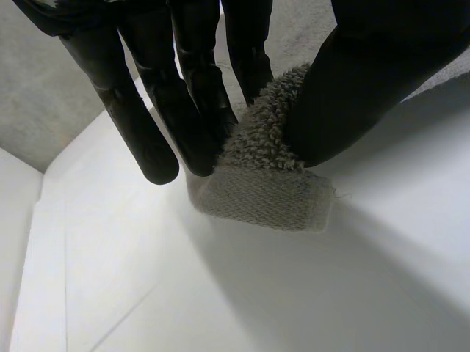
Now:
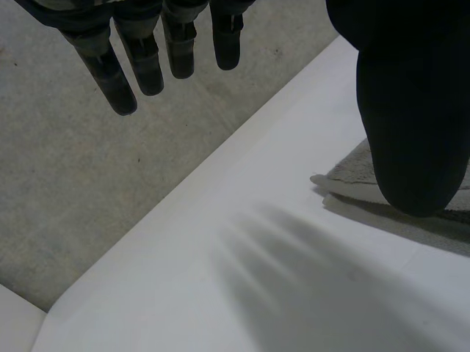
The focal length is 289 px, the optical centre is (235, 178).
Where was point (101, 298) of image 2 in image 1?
[106, 142]
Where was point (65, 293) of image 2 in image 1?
[59, 156]
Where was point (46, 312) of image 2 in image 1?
[43, 173]
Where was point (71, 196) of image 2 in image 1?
[52, 55]
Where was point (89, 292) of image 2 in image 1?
[89, 144]
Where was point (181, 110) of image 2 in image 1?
out of view
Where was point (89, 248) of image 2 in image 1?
[78, 113]
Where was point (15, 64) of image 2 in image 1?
out of view
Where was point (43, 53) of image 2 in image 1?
out of view
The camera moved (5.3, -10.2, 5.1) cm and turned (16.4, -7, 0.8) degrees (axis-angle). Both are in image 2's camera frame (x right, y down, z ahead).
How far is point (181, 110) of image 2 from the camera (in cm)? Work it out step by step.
Match in image 1: out of view, so can't triangulate
Depth ≈ 64.4 cm
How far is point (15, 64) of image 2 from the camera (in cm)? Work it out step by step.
Match in image 1: out of view, so can't triangulate
Depth ≈ 52.3 cm
